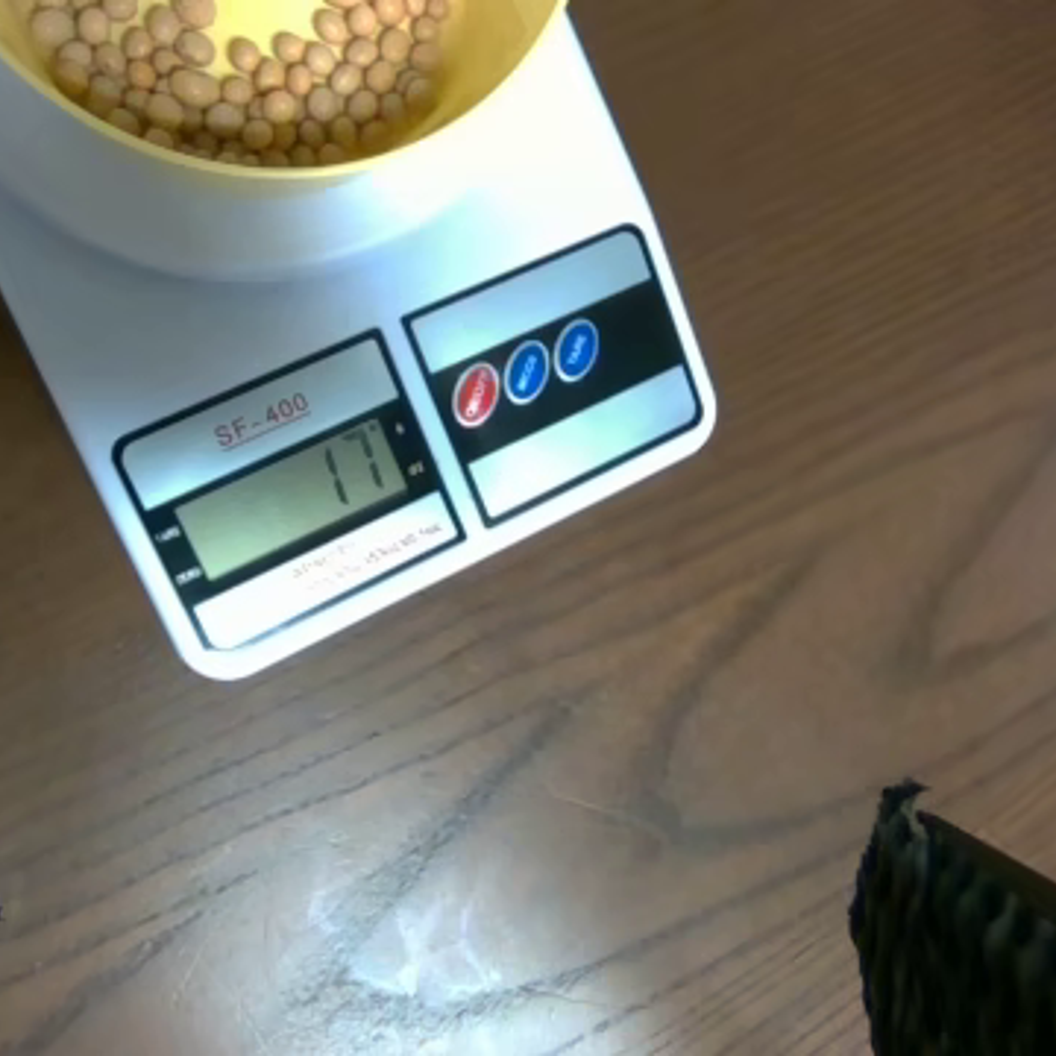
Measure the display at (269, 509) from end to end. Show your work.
Real size ≈ 5.1 cm
Opposite edges: (190, 546), (390, 454)
Size in the image = √((390 − 190)² + (546 − 454)²) = 220 px
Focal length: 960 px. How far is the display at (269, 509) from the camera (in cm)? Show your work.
Distance from the camera = focal length × real size ÷ size in the image = 960 × 5.1 ÷ 220 = 22.3 cm
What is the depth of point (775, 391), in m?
0.27
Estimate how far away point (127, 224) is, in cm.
19.6
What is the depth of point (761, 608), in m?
0.27
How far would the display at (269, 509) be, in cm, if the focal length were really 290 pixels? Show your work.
Distance from the camera = focal length × real size ÷ size in the image = 290 × 5.1 ÷ 220 = 6.7 cm
